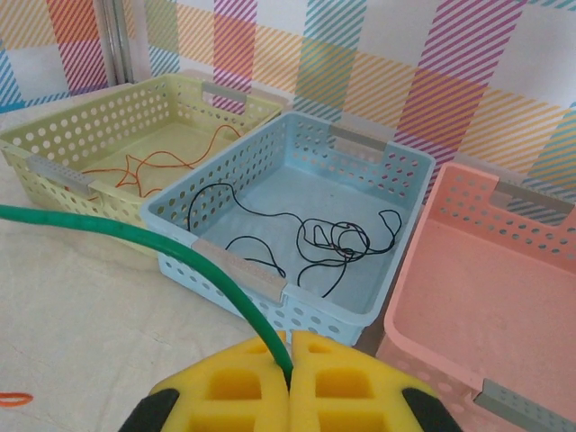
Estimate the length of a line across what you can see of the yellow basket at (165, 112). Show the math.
True size ≈ 33.4 cm
Opposite edges: (28, 194), (279, 104)
Apparent size = √((279 - 28)² + (194 - 104)²) = 267 px
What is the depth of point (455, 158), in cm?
48.2
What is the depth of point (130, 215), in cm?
32.7
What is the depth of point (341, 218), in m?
0.450
